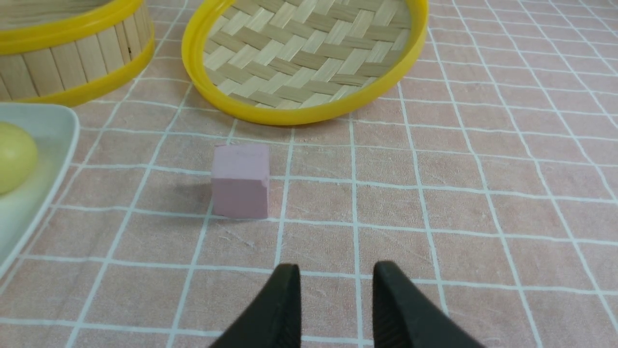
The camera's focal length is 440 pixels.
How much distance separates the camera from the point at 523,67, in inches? Looks like 18.0 in.
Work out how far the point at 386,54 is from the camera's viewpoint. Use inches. Approximately 14.8 in.
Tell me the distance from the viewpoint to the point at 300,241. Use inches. Approximately 10.7 in.
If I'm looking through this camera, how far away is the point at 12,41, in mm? About 309 mm from the camera.
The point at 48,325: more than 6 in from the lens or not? yep
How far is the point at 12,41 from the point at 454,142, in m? 0.336 m
